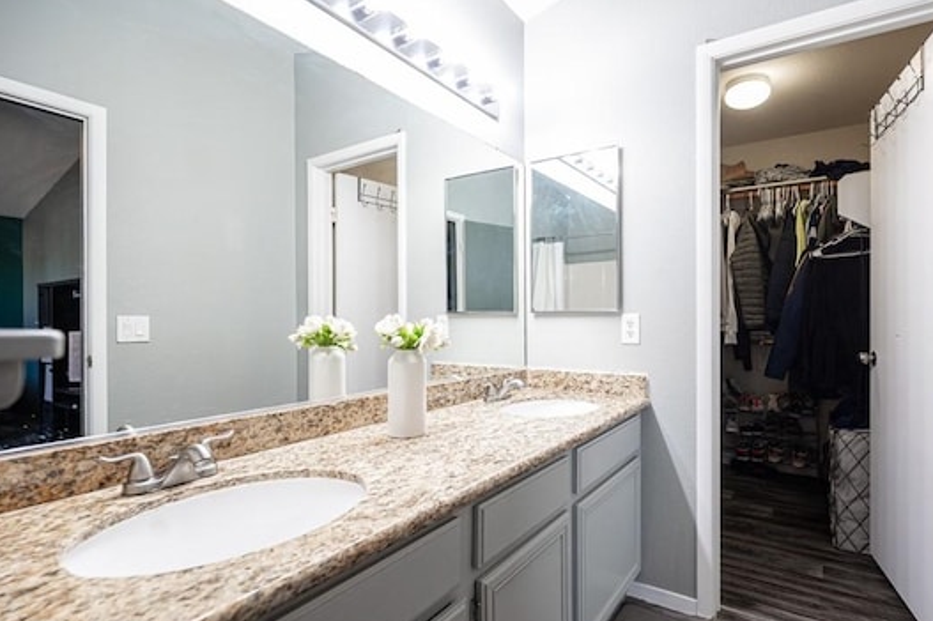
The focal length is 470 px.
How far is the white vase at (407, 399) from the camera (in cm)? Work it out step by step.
Edges: (407, 350), (406, 438)
True span ≈ 24.7 cm
Span in the image = sqrt((407 - 406)^2 + (438 - 350)^2) = 88 px
Depth = focal length * true span / span in the image = 470 * 24.7 / 88 = 131.9 cm
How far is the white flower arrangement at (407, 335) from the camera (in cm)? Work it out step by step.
Edges: (374, 330), (449, 336)
True span ≈ 21.7 cm
Span in the image = sqrt((449 - 374)^2 + (336 - 330)^2) = 75 px
Depth = focal length * true span / span in the image = 470 * 21.7 / 75 = 136.0 cm
